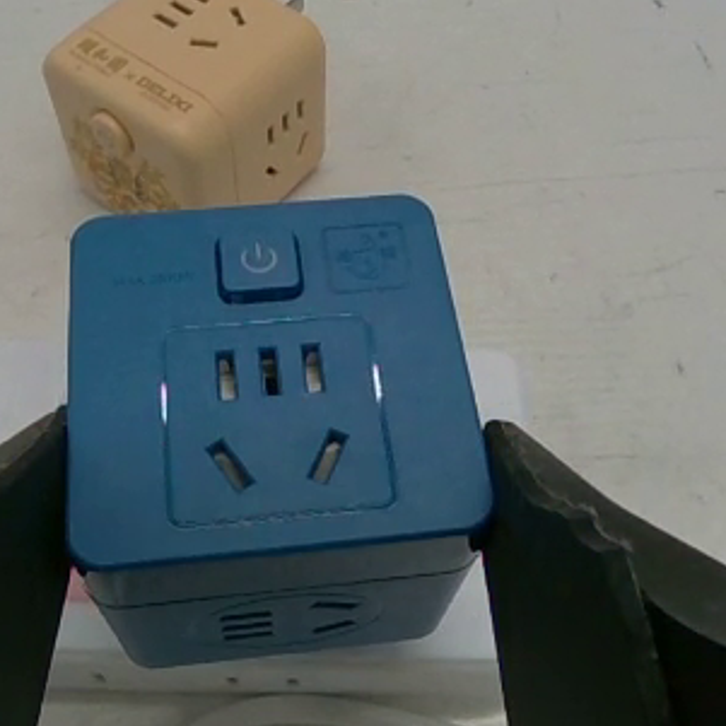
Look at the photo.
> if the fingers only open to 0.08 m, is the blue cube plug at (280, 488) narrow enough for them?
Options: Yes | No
Yes
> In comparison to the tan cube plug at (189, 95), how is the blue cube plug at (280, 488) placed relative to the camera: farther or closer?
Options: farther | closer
closer
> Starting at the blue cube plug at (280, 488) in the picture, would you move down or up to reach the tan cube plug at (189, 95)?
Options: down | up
up
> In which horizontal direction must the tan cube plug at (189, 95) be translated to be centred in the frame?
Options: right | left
right
